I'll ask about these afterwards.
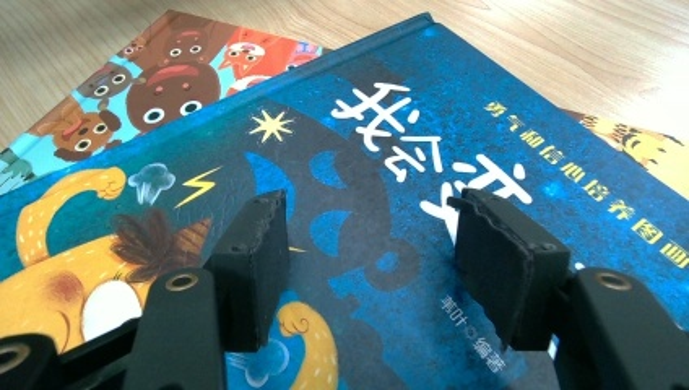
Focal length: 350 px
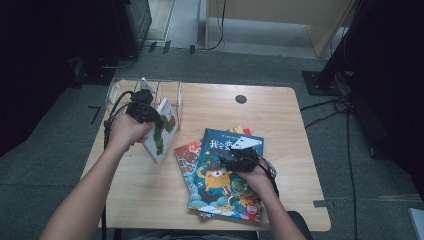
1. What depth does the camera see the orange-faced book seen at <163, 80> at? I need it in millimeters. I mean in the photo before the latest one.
165 mm
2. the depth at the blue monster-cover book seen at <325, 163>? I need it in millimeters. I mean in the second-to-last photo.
127 mm
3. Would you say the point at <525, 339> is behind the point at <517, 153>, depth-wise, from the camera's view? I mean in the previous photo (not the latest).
no
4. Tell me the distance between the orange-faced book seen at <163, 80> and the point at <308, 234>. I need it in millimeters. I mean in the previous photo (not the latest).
112 mm
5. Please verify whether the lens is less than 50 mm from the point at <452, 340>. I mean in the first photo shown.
no
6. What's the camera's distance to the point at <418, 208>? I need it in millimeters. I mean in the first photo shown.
117 mm
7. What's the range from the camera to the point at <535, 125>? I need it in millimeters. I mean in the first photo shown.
136 mm
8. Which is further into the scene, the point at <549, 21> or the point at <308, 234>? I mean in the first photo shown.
the point at <549, 21>
